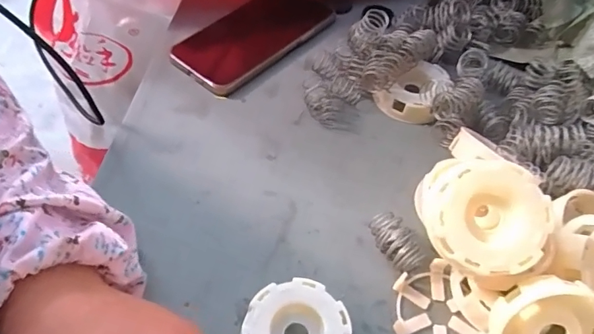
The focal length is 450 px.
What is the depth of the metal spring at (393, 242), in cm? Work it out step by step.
Opposite edges: (375, 215), (418, 268)
True span ≈ 4.7 cm
Apparent span = √((418 - 375)² + (268 - 215)²) = 68 px
Depth = focal length · true span / apparent span = 450 · 4.7 / 68 = 31.1 cm
